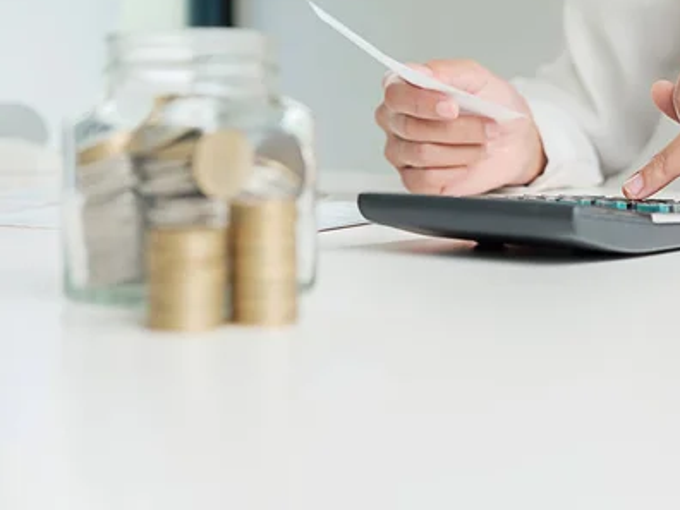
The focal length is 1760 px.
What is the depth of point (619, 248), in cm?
76.5
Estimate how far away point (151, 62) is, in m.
0.607
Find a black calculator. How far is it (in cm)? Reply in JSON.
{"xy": [567, 220], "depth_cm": 72.9}
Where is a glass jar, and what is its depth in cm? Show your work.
Location: (182, 158)
Edges: (66, 265), (275, 72)
Size in the image = sqrt((275 - 66)^2 + (265 - 72)^2) = 284 px
Physical size ≈ 9.8 cm
Distance from the camera = focal length * physical size / size in the image = 1760 * 9.8 / 284 = 60.7 cm
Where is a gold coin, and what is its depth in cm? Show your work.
Location: (188, 272)
Edges: (148, 270), (229, 272)
Size in the image = sqrt((229 - 148)^2 + (272 - 270)^2) = 81 px
Physical size ≈ 2.7 cm
Distance from the camera = focal length * physical size / size in the image = 1760 * 2.7 / 81 = 58.7 cm
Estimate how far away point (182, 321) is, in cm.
58.3
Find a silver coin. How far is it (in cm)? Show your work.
Location: (158, 138)
Edges: (129, 145), (196, 129)
Size in the image = sqrt((196 - 129)^2 + (145 - 129)^2) = 69 px
Physical size ≈ 2.3 cm
Distance from the camera = focal length * physical size / size in the image = 1760 * 2.3 / 69 = 58.7 cm
